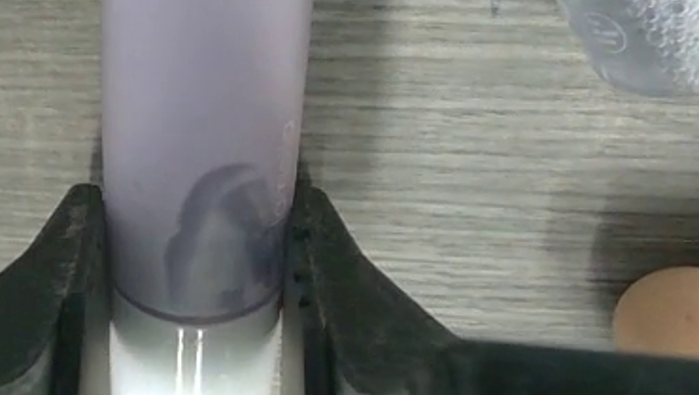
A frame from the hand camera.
Q: Looking at this photo, what's the depth of the surface at (182,25), in cm? No need to be exact. Number only.
A: 10
Q: How far away from the viewer does the surface at (131,25) sit, in cm? No need to be exact. Number only.
A: 10
Q: farther from camera: the surface at (698,46) than the surface at (433,14)? Reply YES or NO.
A: NO
Q: What is the distance between the camera and the surface at (238,76), in cm? No need to be exact. Number only.
A: 10
Q: what is distance of the surface at (206,131) to the camera
Answer in cm. No need to be exact. Number only.
A: 11
Q: If you measured straight from the surface at (182,25) to the surface at (433,14) with a ruler, what would you get, in cm? No need to be exact. Number only.
A: 5
